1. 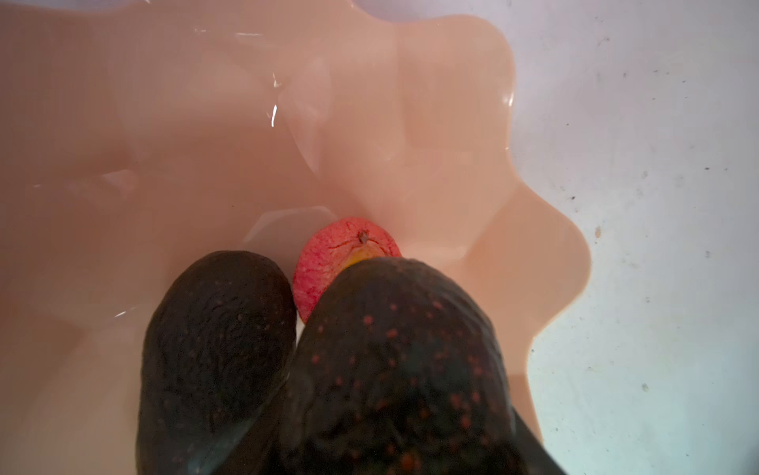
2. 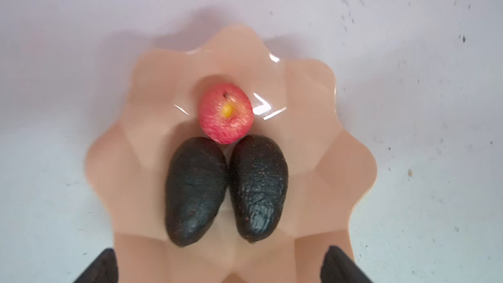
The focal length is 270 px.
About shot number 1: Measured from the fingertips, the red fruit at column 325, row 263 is 5 cm away.
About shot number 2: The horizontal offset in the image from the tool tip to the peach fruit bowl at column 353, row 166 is 14 cm right.
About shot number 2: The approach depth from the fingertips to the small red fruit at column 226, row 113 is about 18 cm.
